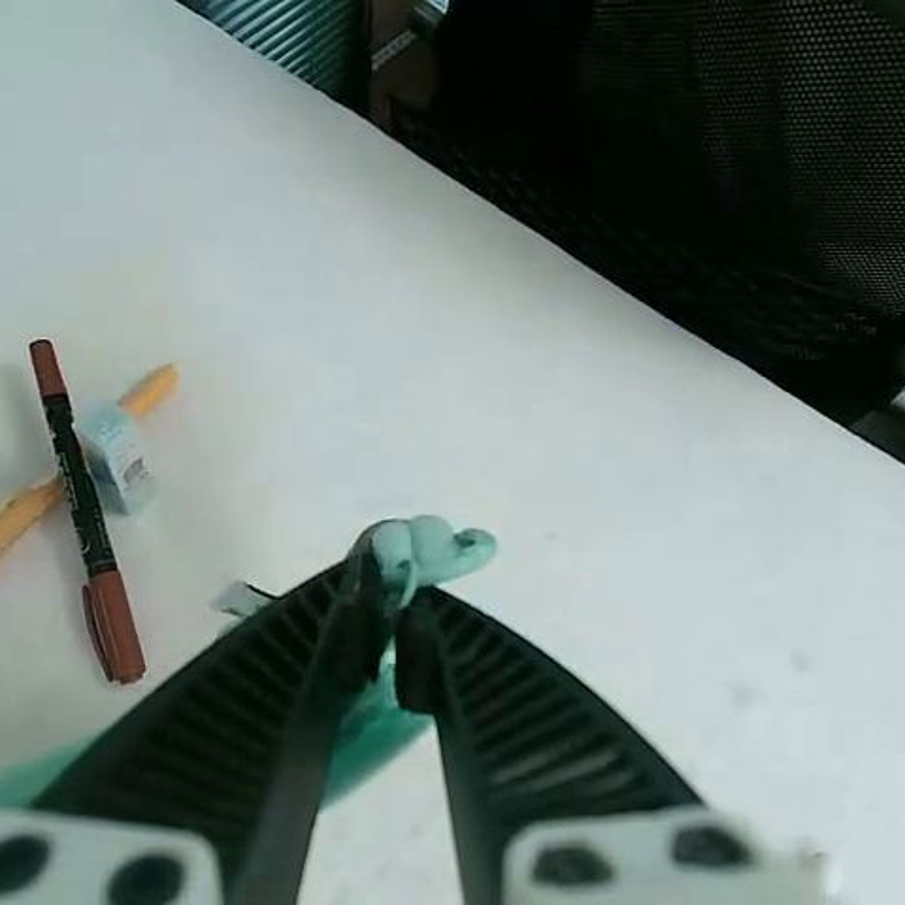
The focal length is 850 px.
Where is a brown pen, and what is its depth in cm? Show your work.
Position in the image: (106, 608)
Edges: (35, 342), (126, 681)
Span in pixels = √((126 − 35)² + (681 − 342)²) = 351 px
True span ≈ 12.8 cm
Distance from the camera = focal length × true span ÷ span in pixels = 850 × 12.8 ÷ 351 = 31.0 cm
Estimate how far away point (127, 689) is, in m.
0.30
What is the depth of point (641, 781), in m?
0.09
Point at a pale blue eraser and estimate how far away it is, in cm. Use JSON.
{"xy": [112, 438], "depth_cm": 30.2}
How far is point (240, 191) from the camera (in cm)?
38.4
